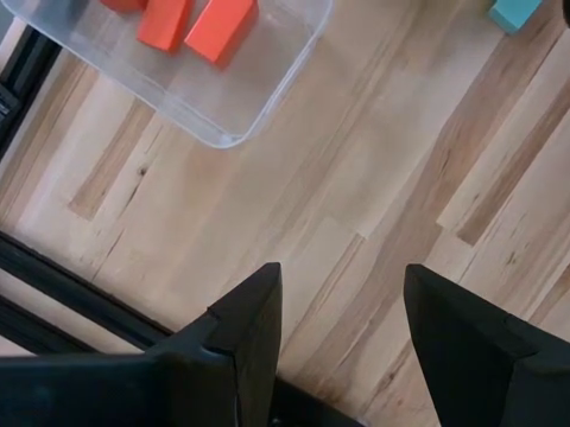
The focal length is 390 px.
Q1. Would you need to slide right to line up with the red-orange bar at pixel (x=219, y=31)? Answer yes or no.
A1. no

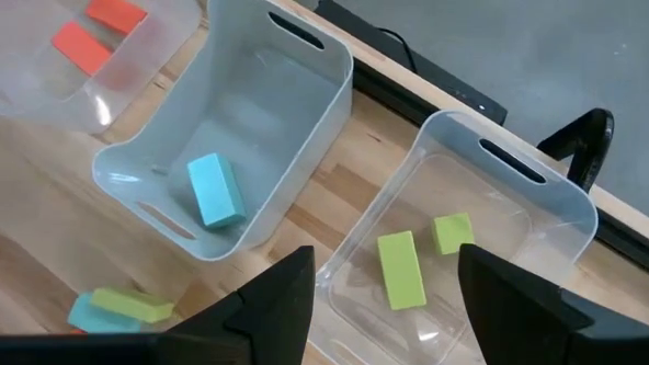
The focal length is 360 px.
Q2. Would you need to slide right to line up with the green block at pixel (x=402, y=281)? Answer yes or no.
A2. yes

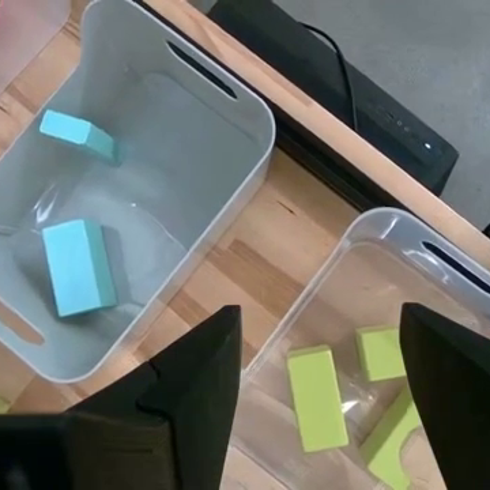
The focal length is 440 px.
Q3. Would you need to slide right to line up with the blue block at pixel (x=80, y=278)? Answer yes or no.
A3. no

